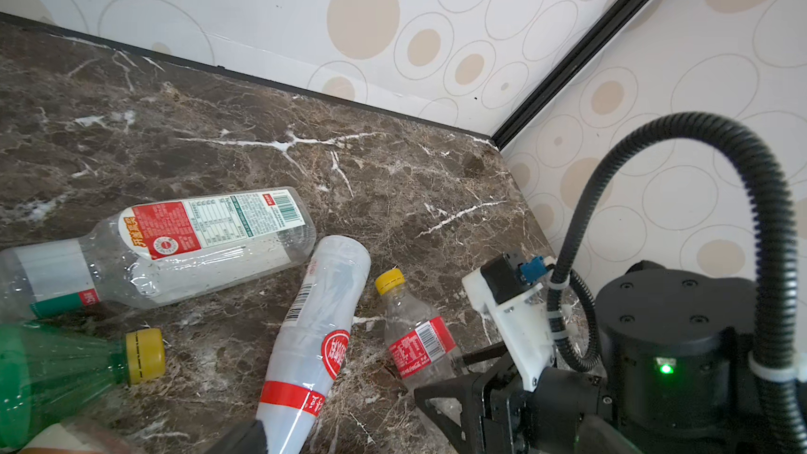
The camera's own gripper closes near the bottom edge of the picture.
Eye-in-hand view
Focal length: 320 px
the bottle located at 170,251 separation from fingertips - 206 mm
